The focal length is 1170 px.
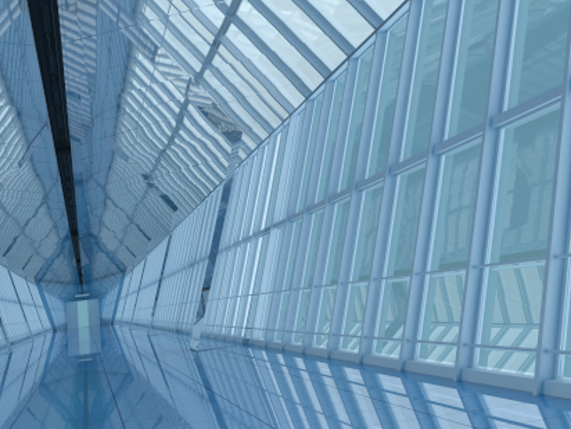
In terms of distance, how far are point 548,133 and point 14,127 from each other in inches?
685

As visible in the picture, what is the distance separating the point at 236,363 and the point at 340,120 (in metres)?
4.01

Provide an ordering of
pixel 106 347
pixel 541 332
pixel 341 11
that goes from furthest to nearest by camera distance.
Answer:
pixel 106 347, pixel 341 11, pixel 541 332

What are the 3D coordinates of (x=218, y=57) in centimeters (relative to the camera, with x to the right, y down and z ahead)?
(-90, -205, 1561)

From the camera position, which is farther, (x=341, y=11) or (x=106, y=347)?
(x=106, y=347)

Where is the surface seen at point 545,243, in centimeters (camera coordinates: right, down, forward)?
(631, 64, 2948)

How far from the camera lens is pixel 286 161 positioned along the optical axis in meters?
25.2

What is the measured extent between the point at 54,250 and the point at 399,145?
39.5m

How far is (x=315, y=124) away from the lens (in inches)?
1429

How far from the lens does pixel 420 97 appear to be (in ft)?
100

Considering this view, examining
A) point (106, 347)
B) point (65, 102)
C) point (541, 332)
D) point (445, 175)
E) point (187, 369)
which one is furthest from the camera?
point (106, 347)

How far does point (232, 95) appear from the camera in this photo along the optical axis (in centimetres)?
1959

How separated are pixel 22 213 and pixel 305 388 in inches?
898

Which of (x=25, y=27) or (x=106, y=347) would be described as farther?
(x=106, y=347)

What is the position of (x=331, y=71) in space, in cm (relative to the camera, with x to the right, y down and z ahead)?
(80, -245, 2051)

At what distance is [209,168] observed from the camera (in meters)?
32.3

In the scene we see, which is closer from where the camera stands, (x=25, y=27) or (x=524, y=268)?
(x=25, y=27)

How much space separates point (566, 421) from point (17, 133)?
41.4ft

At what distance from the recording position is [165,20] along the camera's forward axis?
12388 millimetres

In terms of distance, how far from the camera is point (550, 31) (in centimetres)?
3365

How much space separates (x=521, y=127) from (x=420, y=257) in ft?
60.1

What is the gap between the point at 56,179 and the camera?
2449 cm

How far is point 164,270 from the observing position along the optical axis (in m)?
44.3
